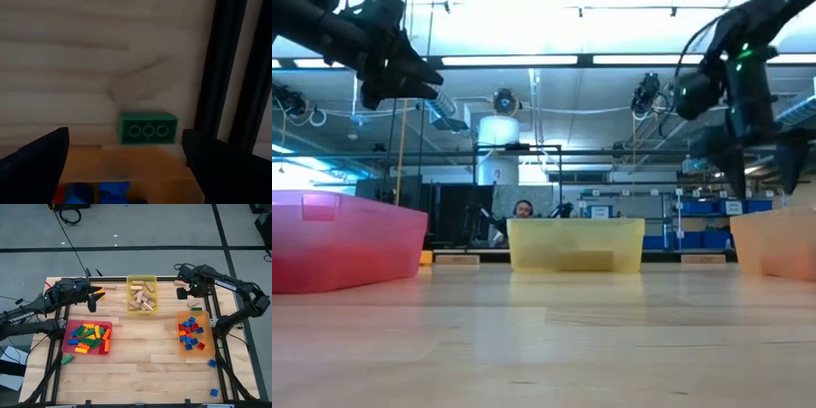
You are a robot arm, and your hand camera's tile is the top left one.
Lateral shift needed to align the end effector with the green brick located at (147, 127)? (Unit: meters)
right by 0.032m
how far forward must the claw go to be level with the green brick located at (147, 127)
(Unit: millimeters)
93mm
